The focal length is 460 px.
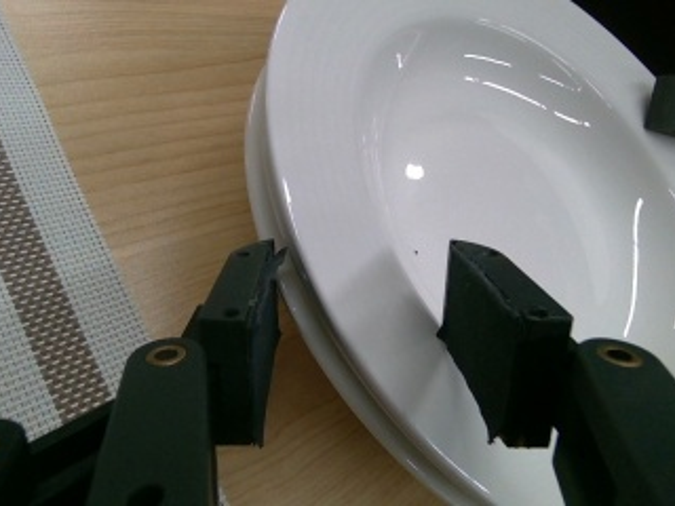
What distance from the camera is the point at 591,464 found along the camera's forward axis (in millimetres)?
62

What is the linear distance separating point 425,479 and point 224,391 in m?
0.050

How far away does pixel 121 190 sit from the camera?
13.7 cm

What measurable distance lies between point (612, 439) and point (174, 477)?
50mm

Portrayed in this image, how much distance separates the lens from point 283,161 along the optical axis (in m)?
0.100

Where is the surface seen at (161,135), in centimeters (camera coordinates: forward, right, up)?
(15.5, -6.0, 4.0)

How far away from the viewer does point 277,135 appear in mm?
101

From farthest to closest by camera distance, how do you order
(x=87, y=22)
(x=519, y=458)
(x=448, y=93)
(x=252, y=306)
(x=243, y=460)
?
(x=448, y=93)
(x=87, y=22)
(x=243, y=460)
(x=519, y=458)
(x=252, y=306)

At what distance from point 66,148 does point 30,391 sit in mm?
72

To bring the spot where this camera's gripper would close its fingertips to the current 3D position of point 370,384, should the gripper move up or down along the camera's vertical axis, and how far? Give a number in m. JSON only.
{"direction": "down", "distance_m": 0.018}

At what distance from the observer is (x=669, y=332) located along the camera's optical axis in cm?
17.8

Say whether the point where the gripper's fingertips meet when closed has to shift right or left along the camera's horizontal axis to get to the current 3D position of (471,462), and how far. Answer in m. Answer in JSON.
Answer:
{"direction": "right", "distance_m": 0.020}

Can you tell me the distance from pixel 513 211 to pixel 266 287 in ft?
0.450

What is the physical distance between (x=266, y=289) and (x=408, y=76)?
0.126 m

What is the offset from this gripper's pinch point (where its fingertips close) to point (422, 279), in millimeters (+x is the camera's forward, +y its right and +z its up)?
(37, 22, -1)

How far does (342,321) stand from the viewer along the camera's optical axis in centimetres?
9.0

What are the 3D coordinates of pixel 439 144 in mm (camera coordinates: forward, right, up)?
(183, 40, 43)

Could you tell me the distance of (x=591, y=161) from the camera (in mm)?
206

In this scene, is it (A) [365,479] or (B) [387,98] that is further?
(B) [387,98]

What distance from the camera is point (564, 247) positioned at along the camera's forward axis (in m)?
0.192

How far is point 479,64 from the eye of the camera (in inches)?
7.55

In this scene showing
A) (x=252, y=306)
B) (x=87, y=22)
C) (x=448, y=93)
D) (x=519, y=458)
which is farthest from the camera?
(x=448, y=93)

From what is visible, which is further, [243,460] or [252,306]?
[243,460]

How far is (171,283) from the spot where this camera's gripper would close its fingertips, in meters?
0.057

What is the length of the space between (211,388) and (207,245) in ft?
0.265

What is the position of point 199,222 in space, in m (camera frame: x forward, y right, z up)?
(0.146, -0.045, 0.010)

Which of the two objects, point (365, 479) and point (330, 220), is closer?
point (330, 220)
